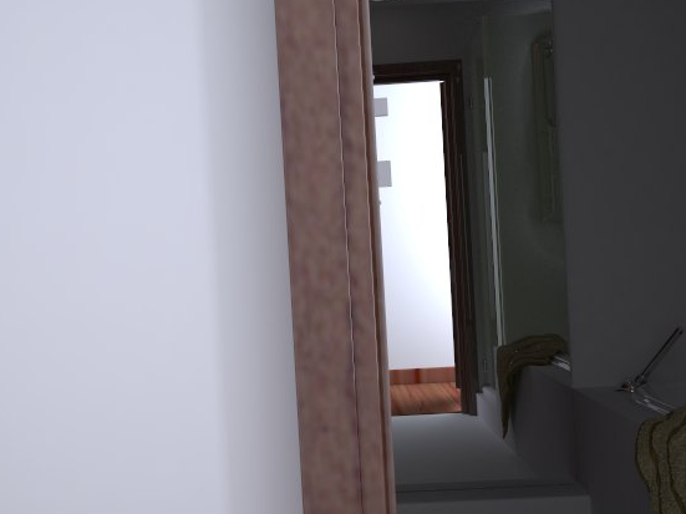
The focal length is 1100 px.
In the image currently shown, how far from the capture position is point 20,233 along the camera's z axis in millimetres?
1110

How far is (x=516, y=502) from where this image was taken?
11.8 feet

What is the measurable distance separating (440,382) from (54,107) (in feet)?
9.09

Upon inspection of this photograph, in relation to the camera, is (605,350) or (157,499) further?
(605,350)

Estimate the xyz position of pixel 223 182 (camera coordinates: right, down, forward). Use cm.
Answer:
(-12, -8, 111)

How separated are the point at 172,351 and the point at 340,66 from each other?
1.08 ft

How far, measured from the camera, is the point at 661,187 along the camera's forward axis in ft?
12.4

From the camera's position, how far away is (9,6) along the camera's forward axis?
3.64 feet

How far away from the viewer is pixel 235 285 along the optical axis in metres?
1.11

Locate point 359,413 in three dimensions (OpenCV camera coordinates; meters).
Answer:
(0.02, 0.15, 1.07)

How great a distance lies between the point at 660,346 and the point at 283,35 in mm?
2987

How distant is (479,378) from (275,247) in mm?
2721

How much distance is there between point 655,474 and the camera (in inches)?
107

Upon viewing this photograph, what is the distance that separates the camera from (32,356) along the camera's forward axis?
43.7 inches

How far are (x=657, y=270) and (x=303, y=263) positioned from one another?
9.62 feet

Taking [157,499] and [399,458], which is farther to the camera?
[399,458]

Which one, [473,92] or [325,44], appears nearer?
[325,44]

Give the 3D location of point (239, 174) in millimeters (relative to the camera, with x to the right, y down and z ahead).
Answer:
(-105, -83, 1114)

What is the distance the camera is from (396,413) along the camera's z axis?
3.75 m

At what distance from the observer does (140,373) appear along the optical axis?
1113 mm

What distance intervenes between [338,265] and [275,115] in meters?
0.17
